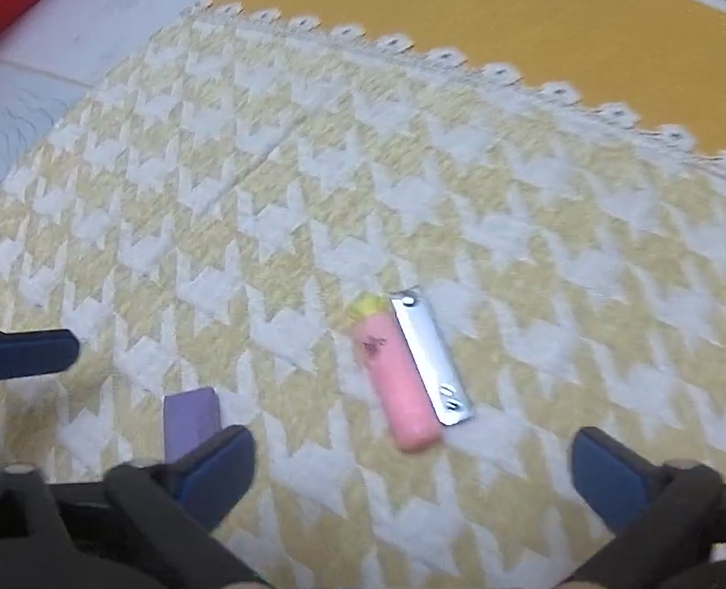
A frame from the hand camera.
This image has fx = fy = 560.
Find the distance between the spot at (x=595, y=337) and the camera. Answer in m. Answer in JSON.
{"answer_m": 0.212}
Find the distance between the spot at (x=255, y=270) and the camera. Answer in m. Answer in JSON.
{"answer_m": 0.249}
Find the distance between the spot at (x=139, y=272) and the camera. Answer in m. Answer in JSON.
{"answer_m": 0.258}
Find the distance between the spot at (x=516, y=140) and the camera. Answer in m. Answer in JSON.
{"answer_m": 0.268}
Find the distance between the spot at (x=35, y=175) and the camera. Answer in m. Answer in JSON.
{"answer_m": 0.308}
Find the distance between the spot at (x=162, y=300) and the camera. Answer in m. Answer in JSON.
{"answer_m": 0.248}
